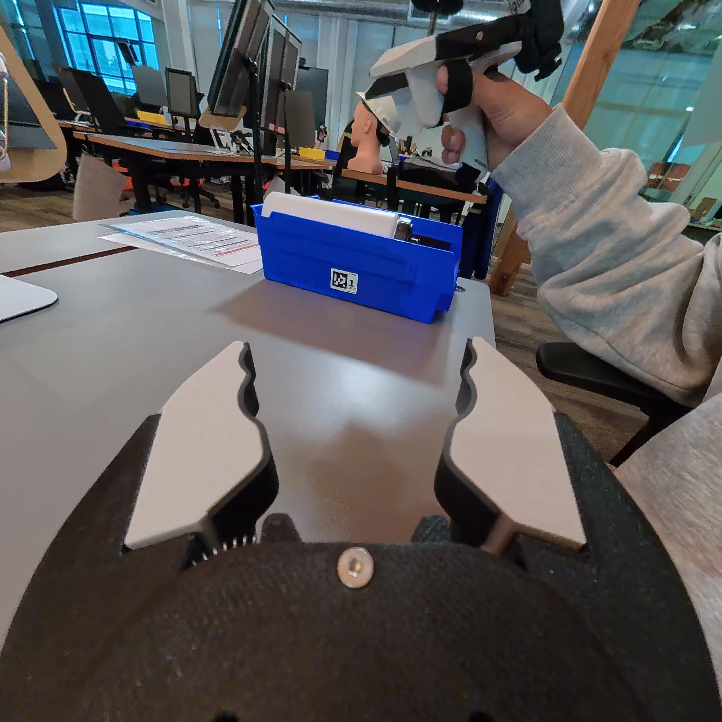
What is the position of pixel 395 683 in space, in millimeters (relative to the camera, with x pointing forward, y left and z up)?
(39, -4, -41)

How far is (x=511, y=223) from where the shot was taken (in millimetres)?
3024

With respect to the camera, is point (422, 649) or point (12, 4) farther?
point (12, 4)

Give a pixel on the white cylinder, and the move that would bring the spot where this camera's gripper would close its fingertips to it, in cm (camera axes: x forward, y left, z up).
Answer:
(332,214), offset (26.7, 3.8, 19.0)

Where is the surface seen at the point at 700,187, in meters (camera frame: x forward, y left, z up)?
(2.839, -3.181, 1.623)

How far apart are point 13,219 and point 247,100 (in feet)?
9.652

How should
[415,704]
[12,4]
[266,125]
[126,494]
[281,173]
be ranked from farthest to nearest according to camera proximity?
[12,4] > [281,173] > [266,125] > [126,494] > [415,704]

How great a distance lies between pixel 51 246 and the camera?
45.3 cm

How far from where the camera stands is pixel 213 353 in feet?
0.988

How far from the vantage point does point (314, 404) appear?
0.868 ft

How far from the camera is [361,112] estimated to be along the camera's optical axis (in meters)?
1.481

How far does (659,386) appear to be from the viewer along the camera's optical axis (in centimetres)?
31.4

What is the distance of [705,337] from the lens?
288 mm

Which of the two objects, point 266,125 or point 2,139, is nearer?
point 2,139

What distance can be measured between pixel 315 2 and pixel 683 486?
7.523m

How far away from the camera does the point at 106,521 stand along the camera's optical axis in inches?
2.38

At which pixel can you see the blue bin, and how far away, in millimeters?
(371, 269), 406 millimeters

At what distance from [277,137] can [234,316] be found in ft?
13.575

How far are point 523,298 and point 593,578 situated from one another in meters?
3.257
